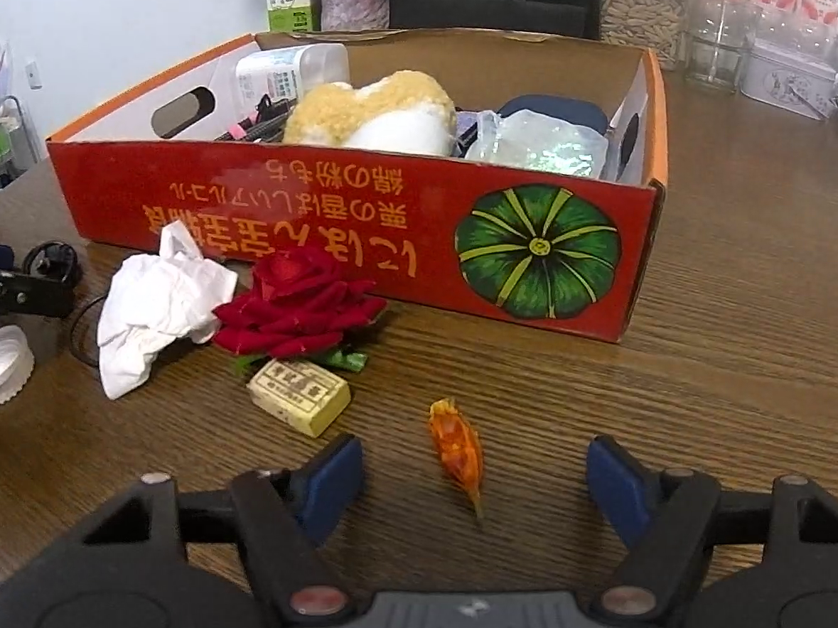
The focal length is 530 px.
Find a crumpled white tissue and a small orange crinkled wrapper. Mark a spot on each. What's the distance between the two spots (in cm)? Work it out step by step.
Crumpled white tissue: at (152, 305), depth ≈ 18.7 cm
Small orange crinkled wrapper: at (455, 444), depth ≈ 15.9 cm
Gap across the image ≈ 13.3 cm
Depth gap = 18.7 - 15.9 = 2.8 cm
Total distance = sqrt(gap across the image^2 + depth gap^2) = sqrt(13.3^2 + 2.8^2) = 13.6 cm
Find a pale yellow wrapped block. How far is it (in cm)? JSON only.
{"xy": [299, 396], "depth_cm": 17.3}
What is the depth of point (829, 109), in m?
0.460
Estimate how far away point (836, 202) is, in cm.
32.0
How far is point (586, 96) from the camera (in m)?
0.354
